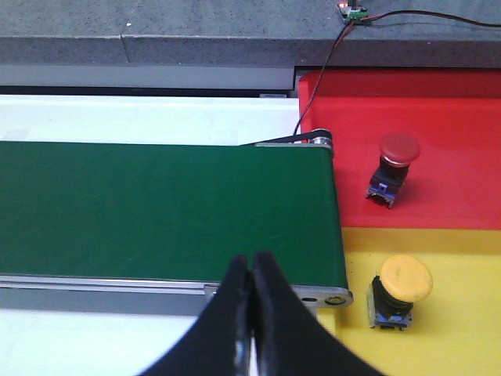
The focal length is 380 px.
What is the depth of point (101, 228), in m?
0.333
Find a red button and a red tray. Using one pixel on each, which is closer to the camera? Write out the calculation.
Red button: at (401, 148), depth ≈ 36.9 cm
Red tray: at (449, 109), depth ≈ 52.1 cm
Depths: 36.9 < 52.1
Closer to the camera: red button
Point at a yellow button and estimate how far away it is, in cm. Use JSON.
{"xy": [405, 278], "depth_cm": 29.0}
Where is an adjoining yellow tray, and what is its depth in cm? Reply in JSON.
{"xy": [452, 338], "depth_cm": 33.2}
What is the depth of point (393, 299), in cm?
29.7
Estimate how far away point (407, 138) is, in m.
0.378
